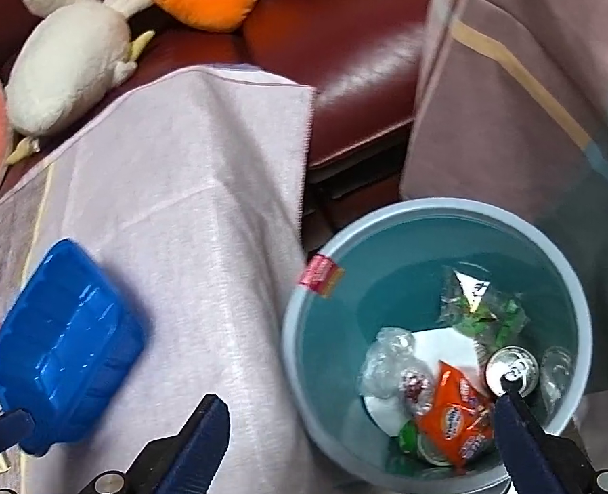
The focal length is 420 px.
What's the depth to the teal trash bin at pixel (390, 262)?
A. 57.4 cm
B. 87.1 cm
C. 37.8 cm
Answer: C
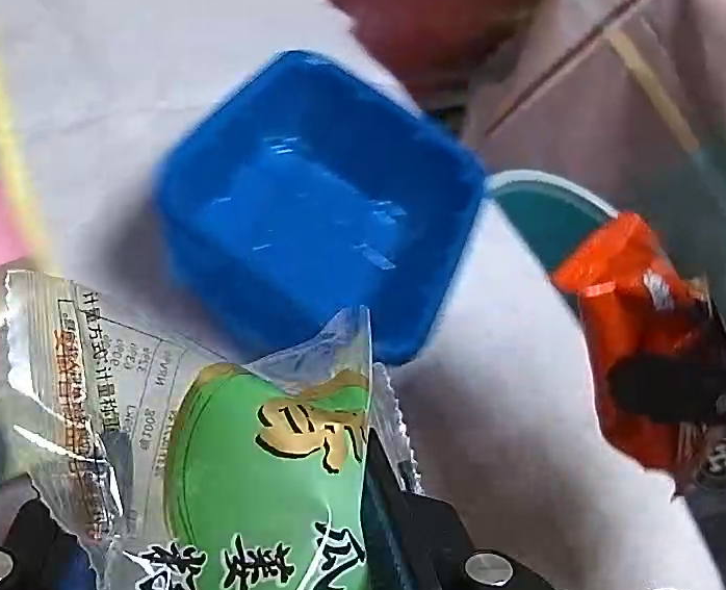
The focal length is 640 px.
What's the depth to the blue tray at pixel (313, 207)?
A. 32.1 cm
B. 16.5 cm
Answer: A
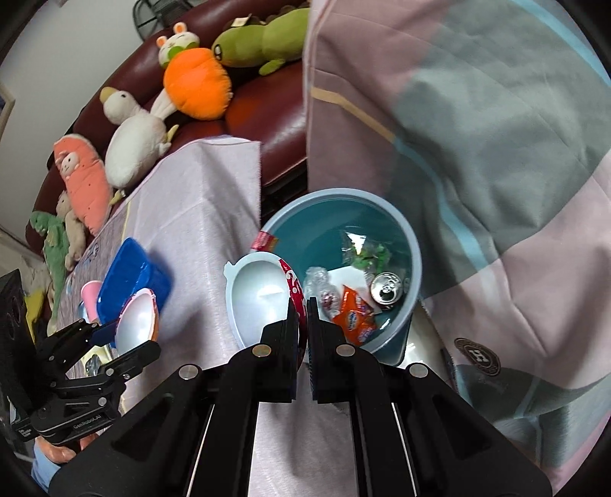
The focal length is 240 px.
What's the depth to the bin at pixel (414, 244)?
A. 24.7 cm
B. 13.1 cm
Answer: A
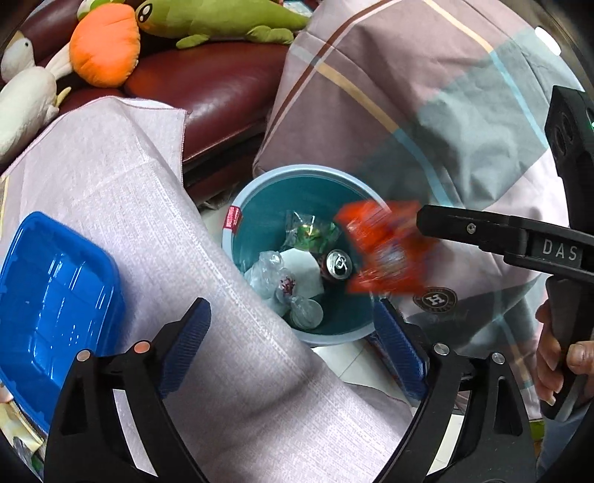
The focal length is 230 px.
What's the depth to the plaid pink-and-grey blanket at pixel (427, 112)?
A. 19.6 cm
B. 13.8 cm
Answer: A
